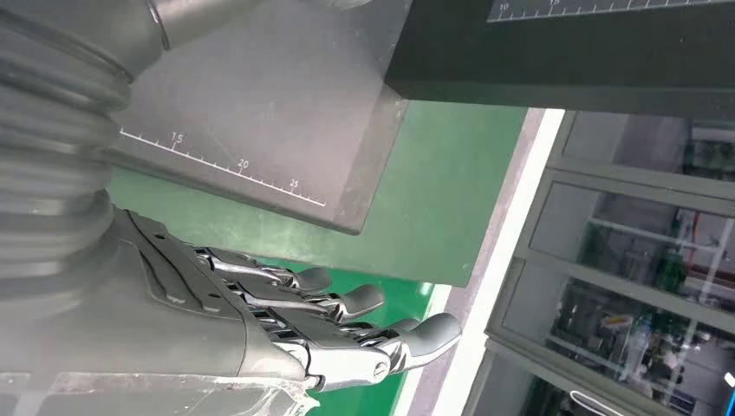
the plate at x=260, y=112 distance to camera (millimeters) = 294
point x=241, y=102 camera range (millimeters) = 281
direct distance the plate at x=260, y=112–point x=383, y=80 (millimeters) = 141
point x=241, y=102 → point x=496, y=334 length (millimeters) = 2826
